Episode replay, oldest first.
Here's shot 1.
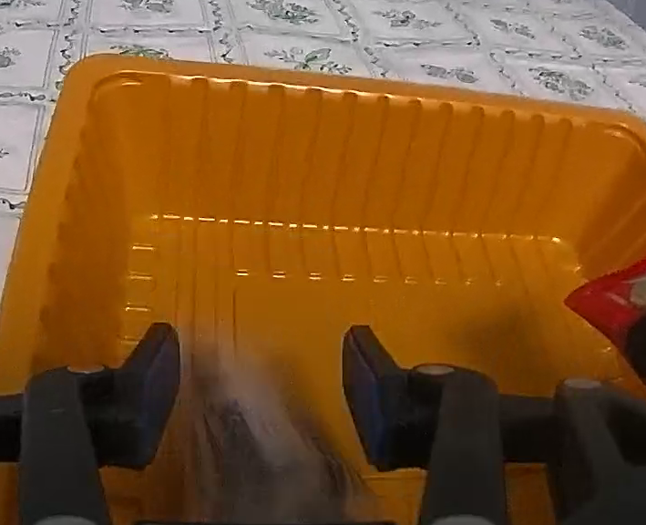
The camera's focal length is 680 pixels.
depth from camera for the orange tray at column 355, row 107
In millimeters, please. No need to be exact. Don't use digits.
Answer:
Two hundred seventy-eight millimetres
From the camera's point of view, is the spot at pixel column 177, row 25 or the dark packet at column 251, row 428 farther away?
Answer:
The spot at pixel column 177, row 25
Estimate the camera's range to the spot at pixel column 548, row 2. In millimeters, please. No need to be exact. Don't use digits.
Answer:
Six hundred five millimetres
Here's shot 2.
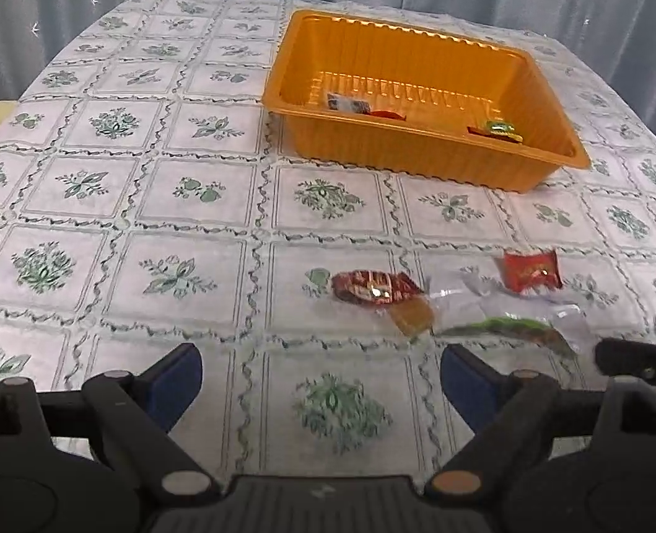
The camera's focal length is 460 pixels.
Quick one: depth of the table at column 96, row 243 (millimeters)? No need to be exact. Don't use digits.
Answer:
Two hundred ninety-five millimetres
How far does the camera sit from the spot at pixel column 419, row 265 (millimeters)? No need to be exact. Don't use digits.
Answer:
Three hundred twenty-two millimetres
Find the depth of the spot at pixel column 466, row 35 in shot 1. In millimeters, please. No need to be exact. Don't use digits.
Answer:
Five hundred two millimetres
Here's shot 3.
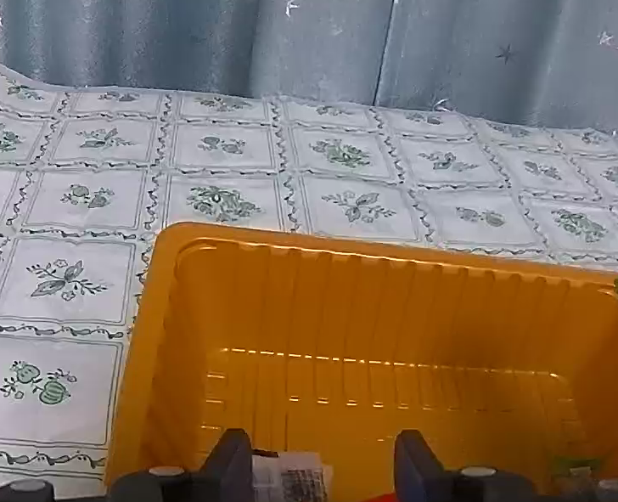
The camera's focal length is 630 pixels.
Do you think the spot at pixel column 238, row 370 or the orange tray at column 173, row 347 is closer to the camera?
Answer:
The orange tray at column 173, row 347
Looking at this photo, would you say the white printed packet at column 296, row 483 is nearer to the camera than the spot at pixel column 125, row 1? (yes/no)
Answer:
Yes
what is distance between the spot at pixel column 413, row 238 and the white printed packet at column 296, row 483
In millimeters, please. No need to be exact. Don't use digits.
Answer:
Two hundred thirty-seven millimetres
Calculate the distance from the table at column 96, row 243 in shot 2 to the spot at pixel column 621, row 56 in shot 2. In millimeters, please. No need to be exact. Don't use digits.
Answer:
One thousand one hundred twenty-five millimetres
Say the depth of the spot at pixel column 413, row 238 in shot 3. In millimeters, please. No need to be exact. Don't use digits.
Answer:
Four hundred sixty millimetres
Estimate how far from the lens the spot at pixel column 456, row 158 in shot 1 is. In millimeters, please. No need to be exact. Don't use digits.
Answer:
Three hundred millimetres
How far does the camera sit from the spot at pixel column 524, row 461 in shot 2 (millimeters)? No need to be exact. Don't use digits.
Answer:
Seventy-one millimetres
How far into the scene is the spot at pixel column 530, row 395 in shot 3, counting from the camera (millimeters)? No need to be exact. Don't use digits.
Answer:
Three hundred fifty-one millimetres
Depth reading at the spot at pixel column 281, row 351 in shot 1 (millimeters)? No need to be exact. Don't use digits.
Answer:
Two hundred sixty-two millimetres
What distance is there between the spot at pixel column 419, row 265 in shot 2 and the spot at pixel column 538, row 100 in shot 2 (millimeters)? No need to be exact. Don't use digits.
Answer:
Two hundred forty-two millimetres
